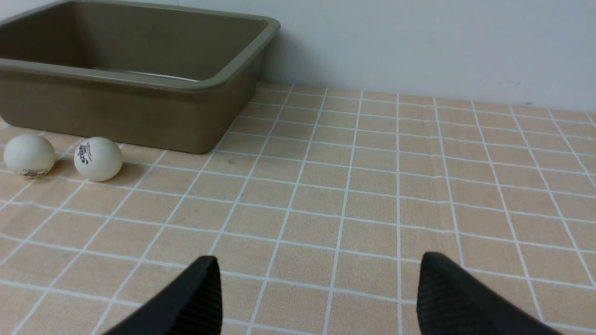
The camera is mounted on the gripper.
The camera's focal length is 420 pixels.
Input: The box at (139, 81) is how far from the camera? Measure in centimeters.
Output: 36.6 cm
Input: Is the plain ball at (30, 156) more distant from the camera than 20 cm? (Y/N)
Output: Y
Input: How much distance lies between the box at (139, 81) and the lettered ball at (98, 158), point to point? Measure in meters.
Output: 0.077 m
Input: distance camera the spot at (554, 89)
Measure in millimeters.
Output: 544 mm
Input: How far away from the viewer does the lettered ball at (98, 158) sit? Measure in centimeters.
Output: 37.2 cm
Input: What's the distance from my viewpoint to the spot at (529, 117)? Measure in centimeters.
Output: 53.3 cm
